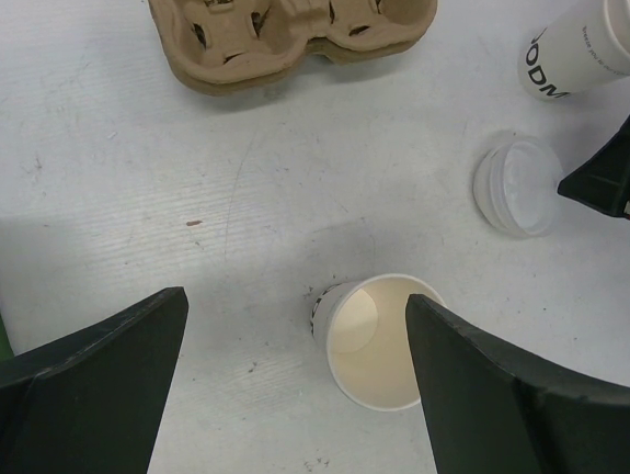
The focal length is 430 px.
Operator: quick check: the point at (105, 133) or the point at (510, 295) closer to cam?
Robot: Looking at the point at (105, 133) and the point at (510, 295), the camera sits closer to the point at (105, 133).
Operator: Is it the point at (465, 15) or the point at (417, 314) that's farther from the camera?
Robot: Given the point at (465, 15) and the point at (417, 314), the farther one from the lens is the point at (465, 15).
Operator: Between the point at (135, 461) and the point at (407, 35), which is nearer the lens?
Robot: Depth-wise, of the point at (407, 35) and the point at (135, 461), the nearer is the point at (135, 461).
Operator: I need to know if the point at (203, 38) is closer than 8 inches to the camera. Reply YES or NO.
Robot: NO
